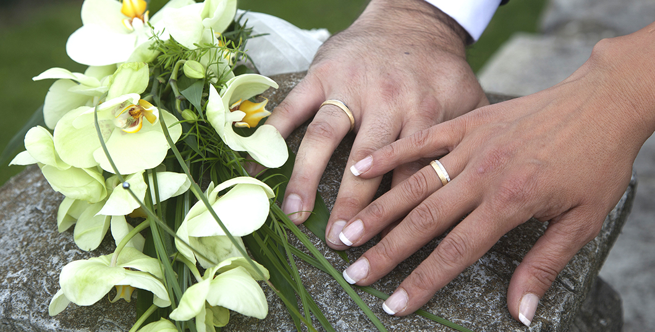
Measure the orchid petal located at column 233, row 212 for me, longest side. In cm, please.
4.2 centimetres
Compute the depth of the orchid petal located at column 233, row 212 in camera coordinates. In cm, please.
26.1 centimetres
